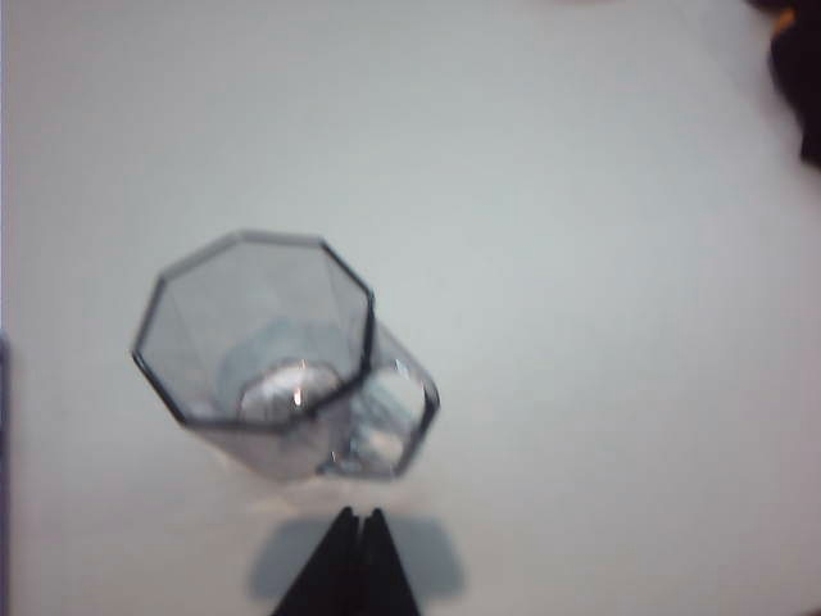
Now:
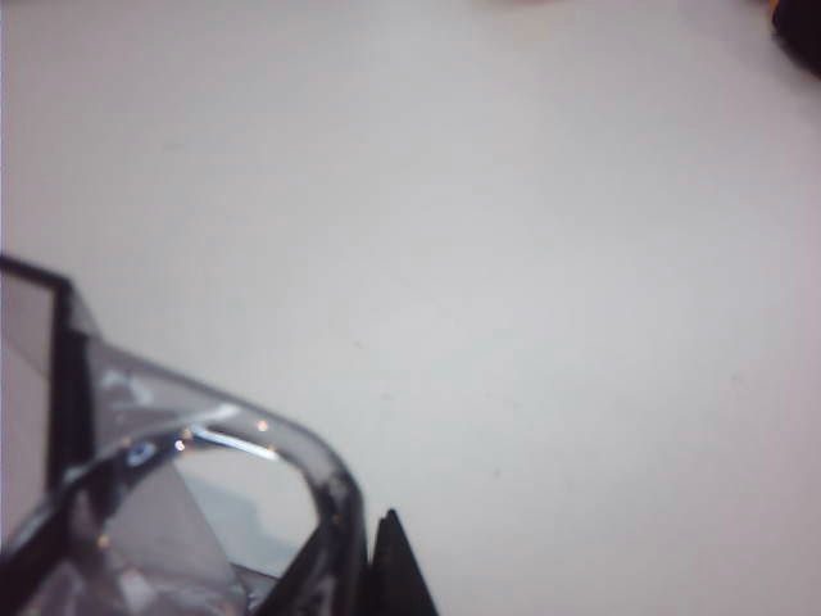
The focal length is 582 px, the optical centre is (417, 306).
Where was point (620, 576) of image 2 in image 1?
[579, 425]
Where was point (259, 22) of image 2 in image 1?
out of view
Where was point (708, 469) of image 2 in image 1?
[637, 377]
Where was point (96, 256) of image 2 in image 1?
[277, 204]
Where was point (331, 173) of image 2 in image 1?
[426, 152]
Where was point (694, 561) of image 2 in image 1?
[618, 422]
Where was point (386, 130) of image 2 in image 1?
[465, 115]
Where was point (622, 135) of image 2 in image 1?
[634, 138]
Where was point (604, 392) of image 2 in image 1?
[588, 328]
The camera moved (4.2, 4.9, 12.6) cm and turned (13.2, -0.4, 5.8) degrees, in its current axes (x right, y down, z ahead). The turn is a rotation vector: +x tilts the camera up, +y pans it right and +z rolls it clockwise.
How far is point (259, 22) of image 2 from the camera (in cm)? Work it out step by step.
Match in image 1: out of view, so can't triangulate
Depth by eye ≈ 37.1 cm
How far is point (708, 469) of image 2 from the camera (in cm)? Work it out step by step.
Match in image 1: (637, 377)
Lens distortion: small
With the camera's turn undone = (637, 377) rotated by (-13.2, 0.4, -5.8) degrees = (667, 495)
Shift in x = 667 − 708 = -41 px
Pixels from centre = 667 − 417 = 250 px
Depth = (focal length × move right − pixels from centre × move ahead) / shift = (582 × 4.2 − 250 × 12.6) / (-41) = (2444.4 − 3150) / (-41) = -705.6 / (-41) = 17.2 cm
